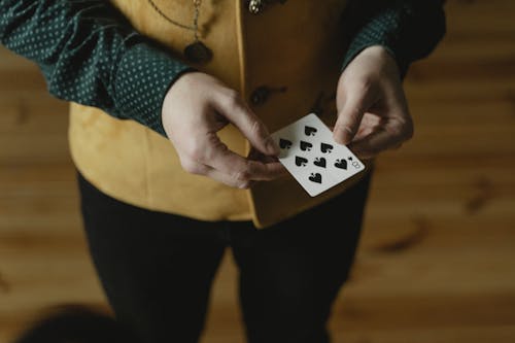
The distance between the lens and the spot at (325, 149) is 92.0 cm.
The real-world distance between the white playing card seen at (315, 155) and the spot at (393, 53) is approximately 13.8 cm.
Between the spot at (227, 52) and the spot at (325, 149), the distance is 13.5 cm.
